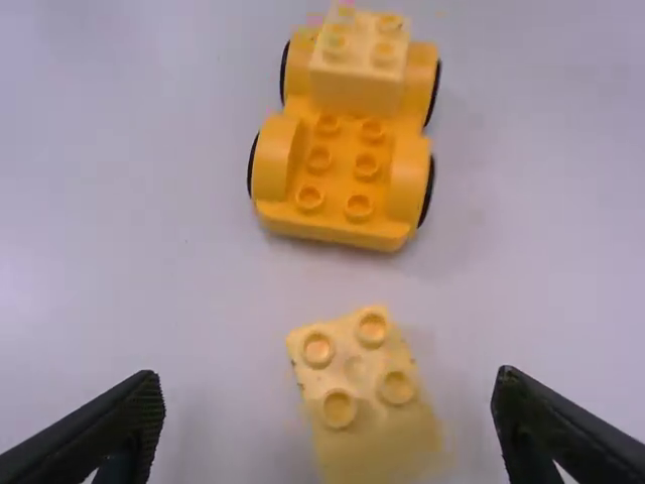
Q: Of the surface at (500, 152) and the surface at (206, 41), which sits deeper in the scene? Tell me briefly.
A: The surface at (206, 41) is more distant.
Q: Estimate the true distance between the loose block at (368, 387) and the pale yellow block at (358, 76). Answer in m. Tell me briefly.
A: Close to 0.096 m.
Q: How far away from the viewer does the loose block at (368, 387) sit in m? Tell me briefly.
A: Roughly 0.102 m.
